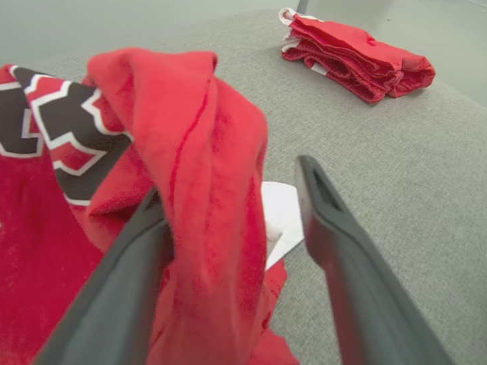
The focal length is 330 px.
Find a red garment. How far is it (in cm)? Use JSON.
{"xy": [378, 70], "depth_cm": 34.7}
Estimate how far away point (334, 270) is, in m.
0.074
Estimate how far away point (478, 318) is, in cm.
21.7
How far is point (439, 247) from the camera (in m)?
0.247
